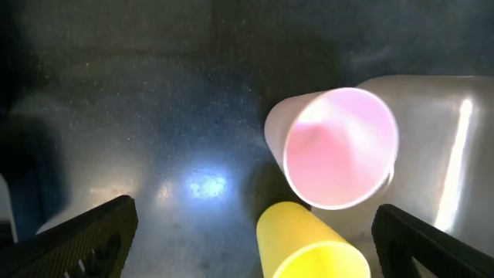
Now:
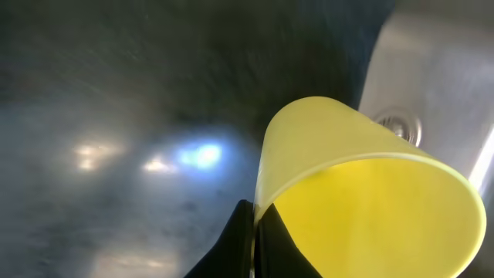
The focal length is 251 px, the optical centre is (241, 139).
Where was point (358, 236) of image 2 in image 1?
out of view
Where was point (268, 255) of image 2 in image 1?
on the gripper
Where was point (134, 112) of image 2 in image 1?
[153, 214]
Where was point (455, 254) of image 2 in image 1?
out of view
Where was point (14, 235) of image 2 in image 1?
out of view
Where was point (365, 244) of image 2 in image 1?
out of view
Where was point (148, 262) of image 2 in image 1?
out of view
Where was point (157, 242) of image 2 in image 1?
out of view
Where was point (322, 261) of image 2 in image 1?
out of view
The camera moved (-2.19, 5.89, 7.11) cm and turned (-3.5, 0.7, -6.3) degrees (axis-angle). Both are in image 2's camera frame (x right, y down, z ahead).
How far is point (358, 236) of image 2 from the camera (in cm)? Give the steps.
Same point in image 1: out of view, so can't triangulate
Depth ≈ 12.3 cm
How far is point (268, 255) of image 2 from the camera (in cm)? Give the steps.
Same point in image 1: it moves with the camera, so can't triangulate
Depth ≈ 6.6 cm
